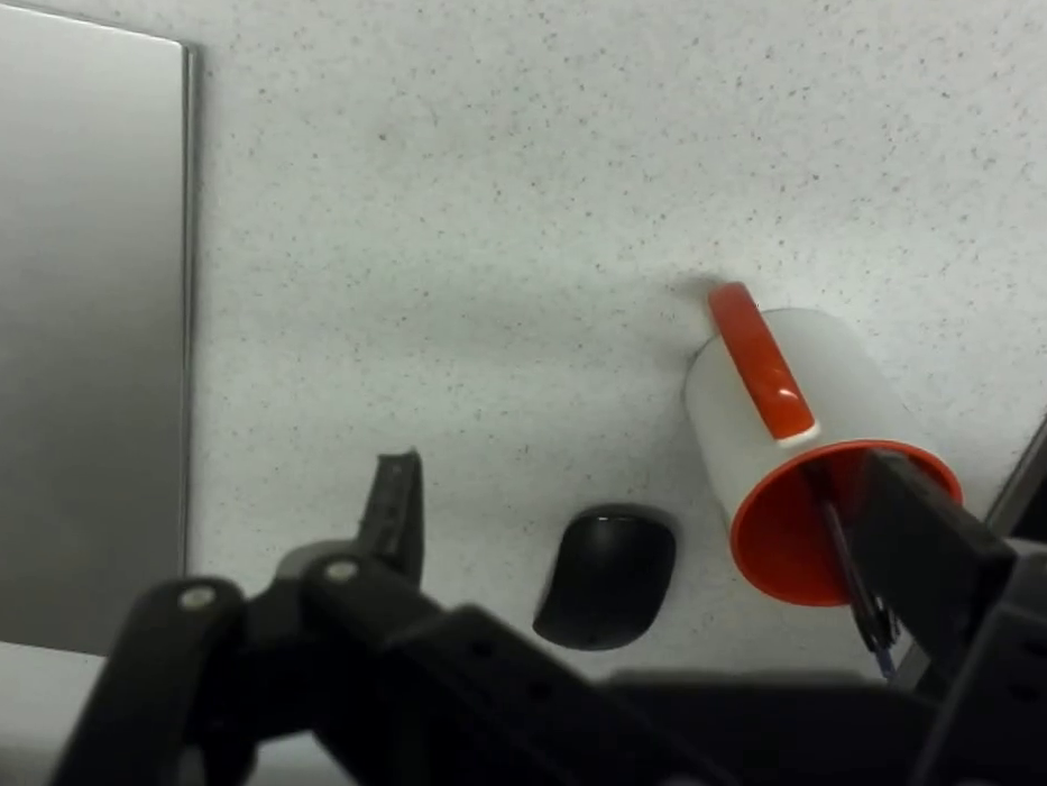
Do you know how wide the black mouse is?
2.5 inches.
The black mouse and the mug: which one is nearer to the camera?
The mug.
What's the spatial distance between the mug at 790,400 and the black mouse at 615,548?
6.3 inches.
